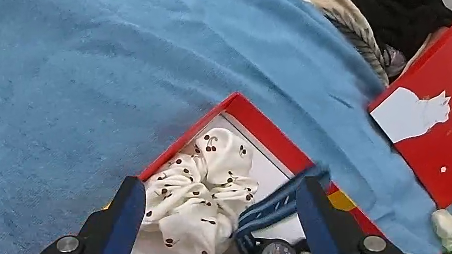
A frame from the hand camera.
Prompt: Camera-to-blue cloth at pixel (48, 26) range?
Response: I'd estimate 8.3in.

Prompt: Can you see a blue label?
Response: No

